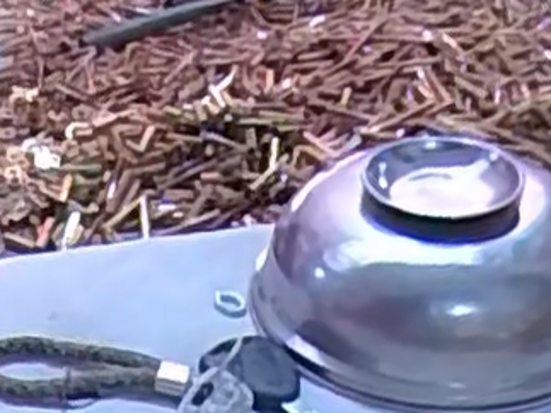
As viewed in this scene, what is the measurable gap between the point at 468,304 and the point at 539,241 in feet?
0.135

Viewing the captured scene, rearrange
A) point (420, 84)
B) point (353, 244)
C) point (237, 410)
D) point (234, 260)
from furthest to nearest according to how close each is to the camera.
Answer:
point (420, 84), point (234, 260), point (353, 244), point (237, 410)

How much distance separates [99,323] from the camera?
416 millimetres

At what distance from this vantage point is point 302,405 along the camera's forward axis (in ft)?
1.302

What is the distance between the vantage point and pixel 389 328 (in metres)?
0.416

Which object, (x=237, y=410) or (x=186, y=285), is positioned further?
(x=186, y=285)

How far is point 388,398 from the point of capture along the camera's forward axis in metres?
0.401

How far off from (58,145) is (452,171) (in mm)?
605

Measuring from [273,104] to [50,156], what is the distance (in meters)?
0.210

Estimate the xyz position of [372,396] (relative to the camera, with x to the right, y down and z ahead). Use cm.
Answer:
(3.5, 6.9, 40.3)

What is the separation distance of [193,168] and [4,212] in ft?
0.551

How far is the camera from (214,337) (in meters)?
0.416

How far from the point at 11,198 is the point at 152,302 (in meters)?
0.522

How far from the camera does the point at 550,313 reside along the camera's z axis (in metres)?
0.425

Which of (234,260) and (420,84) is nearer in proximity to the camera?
(234,260)

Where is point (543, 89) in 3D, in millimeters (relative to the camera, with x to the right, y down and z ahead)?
(243, -107, 1042)

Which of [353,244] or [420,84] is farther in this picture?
[420,84]

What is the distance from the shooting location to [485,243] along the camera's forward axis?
16.21 inches

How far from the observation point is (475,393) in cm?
40.4

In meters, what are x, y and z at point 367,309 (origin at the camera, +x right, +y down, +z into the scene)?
(0.034, 0.039, 0.421)

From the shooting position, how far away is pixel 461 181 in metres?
0.449

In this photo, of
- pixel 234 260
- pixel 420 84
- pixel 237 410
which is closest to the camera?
pixel 237 410

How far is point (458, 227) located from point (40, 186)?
0.585 meters
